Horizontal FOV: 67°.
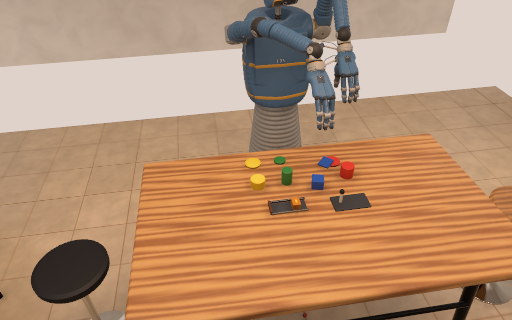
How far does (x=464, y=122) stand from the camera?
417.1cm

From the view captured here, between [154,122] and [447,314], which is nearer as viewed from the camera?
[447,314]

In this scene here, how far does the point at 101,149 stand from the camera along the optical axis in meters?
3.91

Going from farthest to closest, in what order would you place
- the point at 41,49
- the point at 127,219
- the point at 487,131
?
the point at 41,49 > the point at 487,131 > the point at 127,219

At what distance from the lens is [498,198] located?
7.339 feet

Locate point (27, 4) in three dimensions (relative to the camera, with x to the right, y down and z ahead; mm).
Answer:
(-3026, -2059, 5140)

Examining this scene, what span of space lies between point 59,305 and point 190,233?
1.41 m

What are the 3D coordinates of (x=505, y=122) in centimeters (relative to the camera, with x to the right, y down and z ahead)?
(267.1, -40.1, 415.6)

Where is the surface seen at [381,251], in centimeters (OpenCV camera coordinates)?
(53.0, 38.7, 164.0)

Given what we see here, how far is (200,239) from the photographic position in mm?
1712

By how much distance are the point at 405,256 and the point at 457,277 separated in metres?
0.20

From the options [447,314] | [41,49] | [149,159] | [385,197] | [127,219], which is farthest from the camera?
[41,49]

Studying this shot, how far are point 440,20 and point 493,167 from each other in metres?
3.55

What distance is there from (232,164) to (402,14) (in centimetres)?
510.2

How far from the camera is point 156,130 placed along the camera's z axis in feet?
13.67

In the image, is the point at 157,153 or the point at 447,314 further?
the point at 157,153

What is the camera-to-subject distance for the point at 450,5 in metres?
6.05

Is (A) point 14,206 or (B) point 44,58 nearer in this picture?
(A) point 14,206

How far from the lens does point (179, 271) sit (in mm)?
1580

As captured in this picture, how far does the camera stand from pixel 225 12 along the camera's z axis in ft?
18.34

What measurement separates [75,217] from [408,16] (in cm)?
552.0

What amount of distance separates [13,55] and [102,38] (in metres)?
1.27

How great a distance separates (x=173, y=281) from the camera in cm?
154.3
